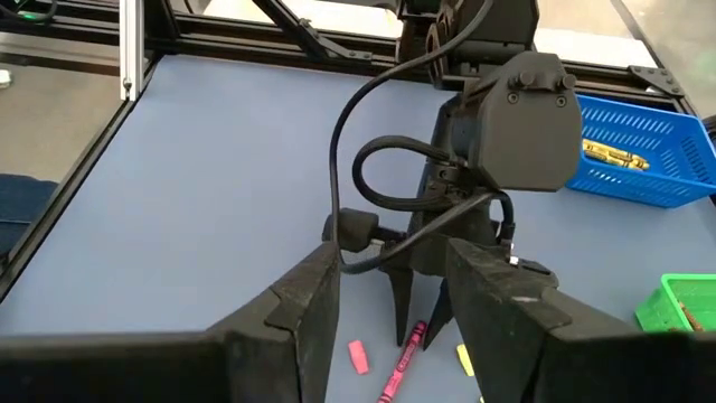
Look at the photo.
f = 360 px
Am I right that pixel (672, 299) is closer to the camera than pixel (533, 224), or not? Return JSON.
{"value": true}
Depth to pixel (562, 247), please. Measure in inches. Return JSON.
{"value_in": 15.1}
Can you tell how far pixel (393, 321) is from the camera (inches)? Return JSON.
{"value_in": 12.9}
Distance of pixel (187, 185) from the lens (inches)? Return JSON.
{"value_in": 15.7}
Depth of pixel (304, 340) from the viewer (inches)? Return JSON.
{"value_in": 2.6}
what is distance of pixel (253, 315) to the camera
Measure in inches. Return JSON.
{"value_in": 2.5}
